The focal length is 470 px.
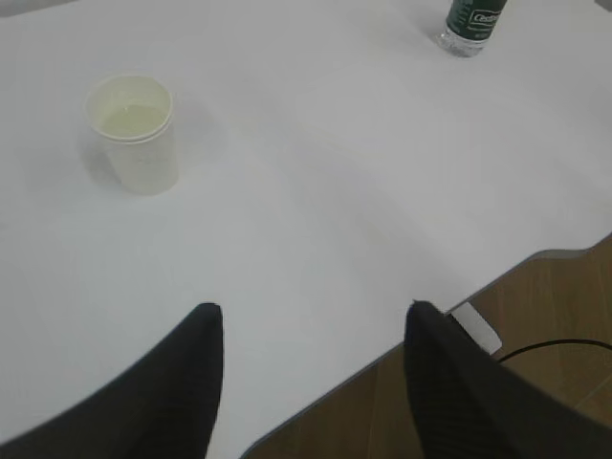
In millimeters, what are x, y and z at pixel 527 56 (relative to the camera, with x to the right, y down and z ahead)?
(283, -201, 608)

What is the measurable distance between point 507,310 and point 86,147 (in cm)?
113.7

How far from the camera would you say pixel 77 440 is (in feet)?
0.221

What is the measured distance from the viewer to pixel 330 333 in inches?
14.60

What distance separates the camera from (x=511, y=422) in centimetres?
7.2

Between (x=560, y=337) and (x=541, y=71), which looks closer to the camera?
(x=541, y=71)

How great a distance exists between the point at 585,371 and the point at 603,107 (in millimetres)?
872

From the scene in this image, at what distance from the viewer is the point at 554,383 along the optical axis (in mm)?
1152

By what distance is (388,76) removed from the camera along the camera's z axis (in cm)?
55.9

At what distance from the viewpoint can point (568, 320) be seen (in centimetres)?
125.9

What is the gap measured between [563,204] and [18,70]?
0.581m

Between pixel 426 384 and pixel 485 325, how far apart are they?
3.927 feet

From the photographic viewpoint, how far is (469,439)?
0.079m

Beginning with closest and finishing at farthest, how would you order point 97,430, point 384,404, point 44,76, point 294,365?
point 97,430 → point 294,365 → point 44,76 → point 384,404

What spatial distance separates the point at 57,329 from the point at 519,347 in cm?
114.5

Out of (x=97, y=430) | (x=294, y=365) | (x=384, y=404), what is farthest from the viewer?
(x=384, y=404)

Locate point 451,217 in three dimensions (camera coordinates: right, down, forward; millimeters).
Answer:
(139, 3, 449)

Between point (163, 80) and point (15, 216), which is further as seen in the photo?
point (163, 80)

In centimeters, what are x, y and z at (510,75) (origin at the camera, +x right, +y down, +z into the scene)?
(25.1, -17.1, 58.4)

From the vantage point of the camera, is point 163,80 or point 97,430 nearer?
point 97,430

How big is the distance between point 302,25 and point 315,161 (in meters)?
0.226

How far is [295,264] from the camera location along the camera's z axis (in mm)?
403

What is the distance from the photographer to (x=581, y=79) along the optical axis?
1.942ft
